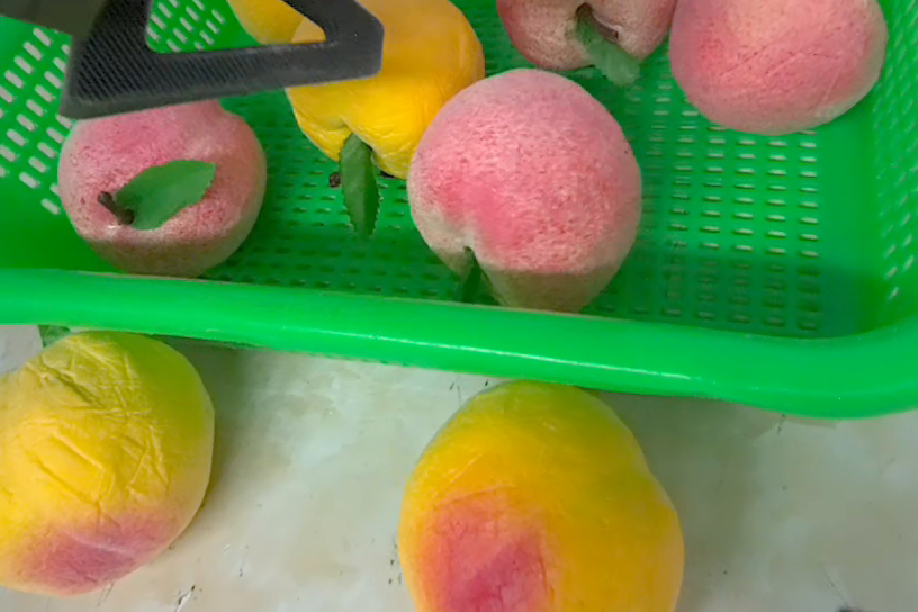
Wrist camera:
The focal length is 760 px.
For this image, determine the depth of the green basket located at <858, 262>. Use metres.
0.269 m

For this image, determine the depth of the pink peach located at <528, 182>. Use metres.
0.235 m

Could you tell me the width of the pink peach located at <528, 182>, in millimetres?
74 mm

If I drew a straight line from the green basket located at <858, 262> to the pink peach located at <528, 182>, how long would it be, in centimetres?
12.5 cm

